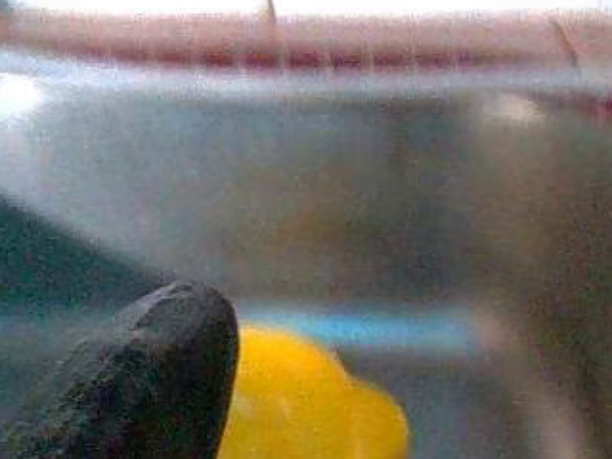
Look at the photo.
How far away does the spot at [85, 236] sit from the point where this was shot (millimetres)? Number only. 382
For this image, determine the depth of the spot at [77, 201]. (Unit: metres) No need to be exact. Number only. 0.37
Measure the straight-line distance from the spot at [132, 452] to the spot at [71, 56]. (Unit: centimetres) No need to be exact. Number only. 31
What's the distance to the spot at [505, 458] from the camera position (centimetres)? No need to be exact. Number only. 32
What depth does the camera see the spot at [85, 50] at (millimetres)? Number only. 360
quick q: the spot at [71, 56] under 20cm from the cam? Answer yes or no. No
